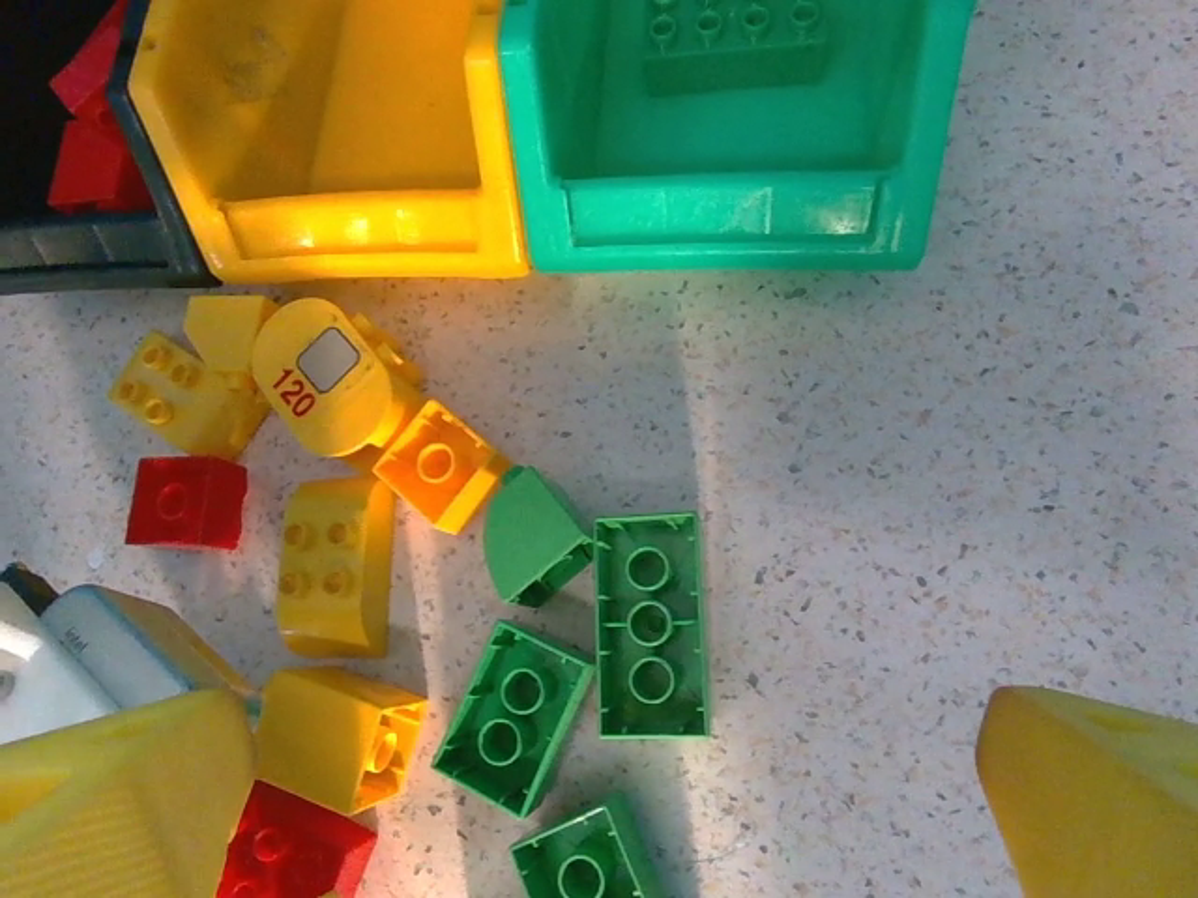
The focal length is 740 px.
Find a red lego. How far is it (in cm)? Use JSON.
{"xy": [189, 496], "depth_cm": 25.7}
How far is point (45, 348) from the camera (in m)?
0.317
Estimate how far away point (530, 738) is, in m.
0.218
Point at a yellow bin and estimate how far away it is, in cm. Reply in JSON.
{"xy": [330, 131], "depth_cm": 30.4}
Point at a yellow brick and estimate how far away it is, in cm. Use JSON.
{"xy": [339, 522], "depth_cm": 24.3}
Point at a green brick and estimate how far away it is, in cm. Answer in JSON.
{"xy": [650, 650], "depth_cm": 21.8}
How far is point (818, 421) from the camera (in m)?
0.238
